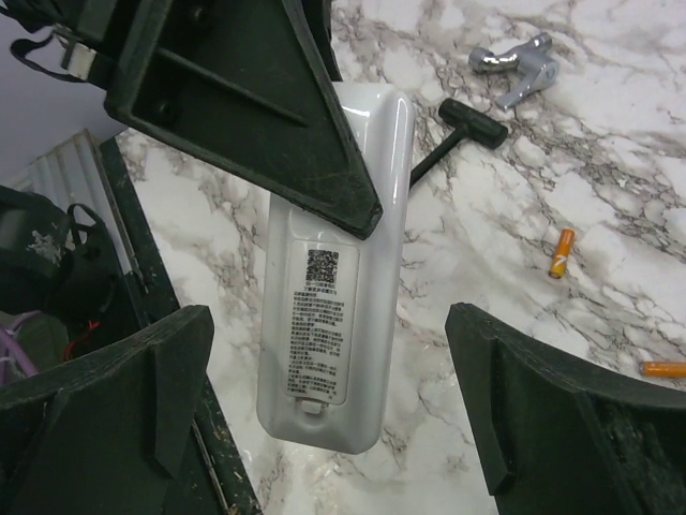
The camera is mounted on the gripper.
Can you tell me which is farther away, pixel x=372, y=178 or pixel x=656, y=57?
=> Pixel x=656, y=57.
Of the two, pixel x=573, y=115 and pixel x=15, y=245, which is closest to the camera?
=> Pixel x=15, y=245.
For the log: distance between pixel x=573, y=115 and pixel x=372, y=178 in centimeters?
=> 36.2cm.
